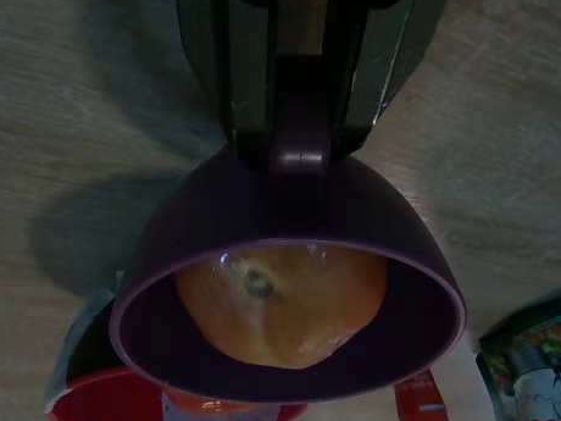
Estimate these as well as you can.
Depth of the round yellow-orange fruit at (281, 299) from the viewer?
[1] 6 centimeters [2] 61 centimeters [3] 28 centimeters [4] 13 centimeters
[4]

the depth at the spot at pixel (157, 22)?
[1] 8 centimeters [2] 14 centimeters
[2]

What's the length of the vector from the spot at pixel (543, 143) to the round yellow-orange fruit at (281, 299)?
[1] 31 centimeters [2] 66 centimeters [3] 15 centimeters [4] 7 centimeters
[3]

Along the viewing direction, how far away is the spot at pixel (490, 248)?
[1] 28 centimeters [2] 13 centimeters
[1]

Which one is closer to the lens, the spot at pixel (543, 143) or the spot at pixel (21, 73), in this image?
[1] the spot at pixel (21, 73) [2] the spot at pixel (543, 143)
[1]

